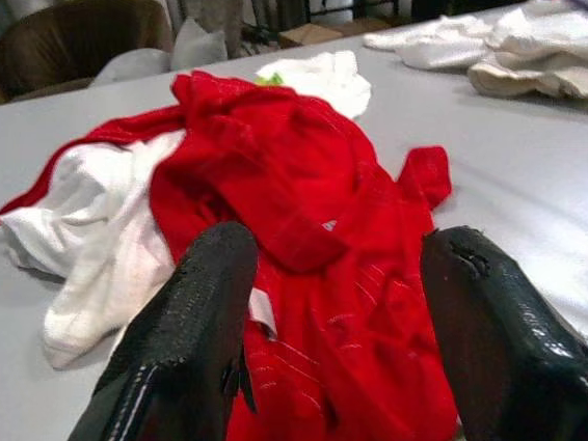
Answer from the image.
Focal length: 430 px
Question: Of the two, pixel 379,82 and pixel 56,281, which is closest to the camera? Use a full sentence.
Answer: When pixel 379,82 and pixel 56,281 are compared by distance to the camera, the closer is pixel 56,281.

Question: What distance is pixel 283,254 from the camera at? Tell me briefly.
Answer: Pixel 283,254 sits 23.6 cm from the camera.

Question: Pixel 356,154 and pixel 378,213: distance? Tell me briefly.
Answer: The 3D distance between pixel 356,154 and pixel 378,213 comes to 6.7 cm.

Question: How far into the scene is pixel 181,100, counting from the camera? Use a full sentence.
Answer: Relative to the camera, pixel 181,100 sits at a depth of 35.2 cm.

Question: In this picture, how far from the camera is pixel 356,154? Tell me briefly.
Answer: The depth at pixel 356,154 is 32.5 cm.

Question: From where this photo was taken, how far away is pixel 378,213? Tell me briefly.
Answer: Pixel 378,213 appears at a camera distance of 27.6 cm.

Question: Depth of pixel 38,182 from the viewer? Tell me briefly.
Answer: The distance from the camera to pixel 38,182 is 34.0 cm.

